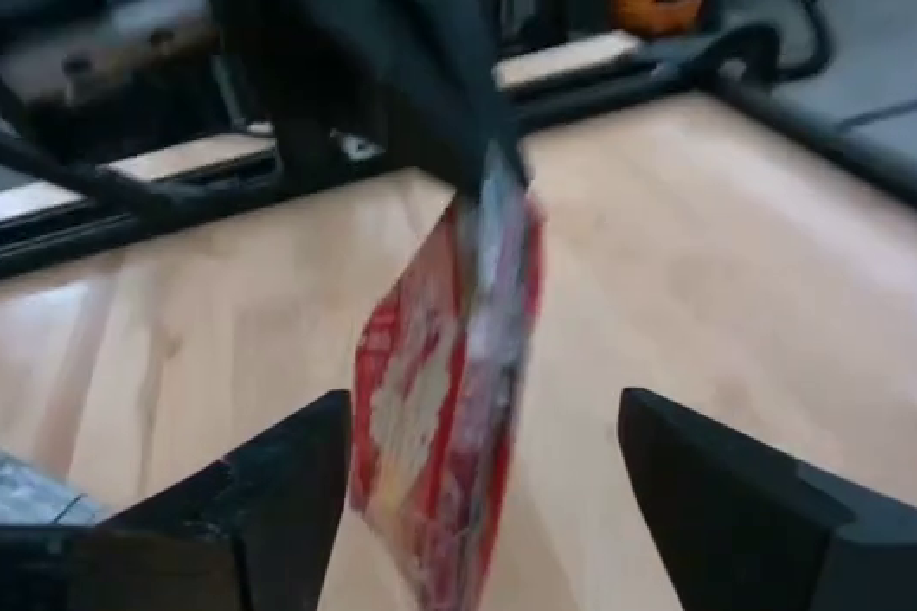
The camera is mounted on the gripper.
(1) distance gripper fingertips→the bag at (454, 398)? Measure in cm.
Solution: roughly 0.7 centimeters
